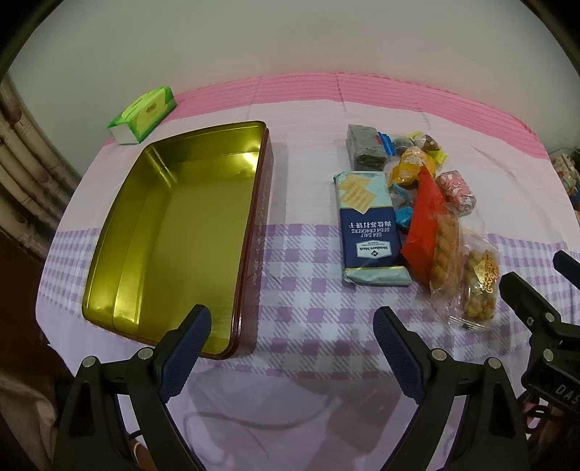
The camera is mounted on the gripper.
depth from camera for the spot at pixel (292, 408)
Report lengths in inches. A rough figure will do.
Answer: 6
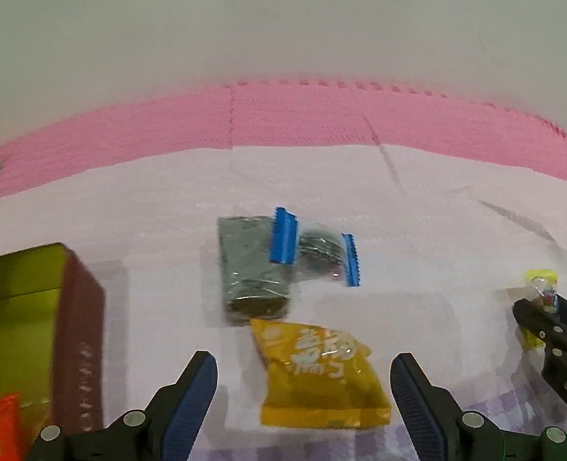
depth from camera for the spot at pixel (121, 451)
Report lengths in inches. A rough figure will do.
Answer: 2
